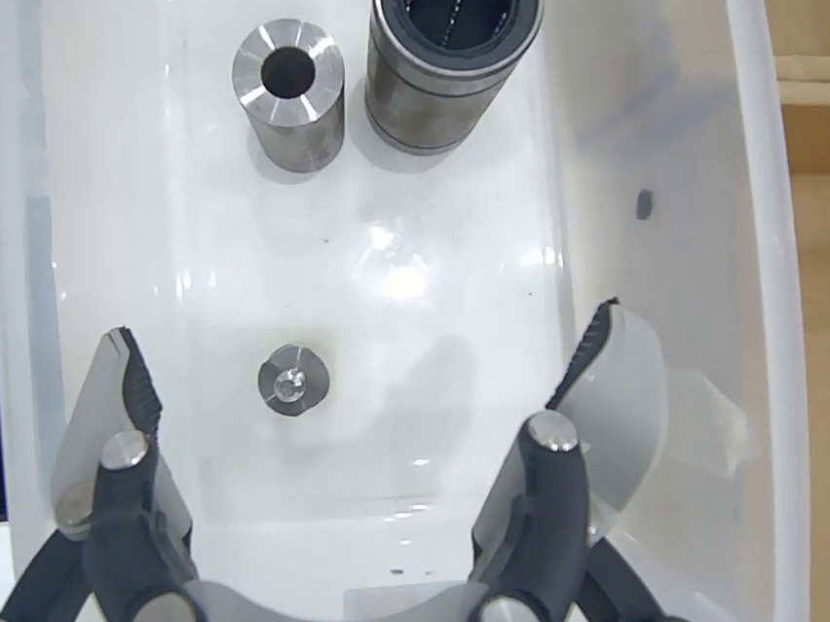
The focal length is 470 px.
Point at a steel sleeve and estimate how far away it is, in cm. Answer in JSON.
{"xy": [292, 95], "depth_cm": 16.9}
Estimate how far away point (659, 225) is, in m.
0.15
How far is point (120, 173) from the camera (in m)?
0.20
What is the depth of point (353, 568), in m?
0.20
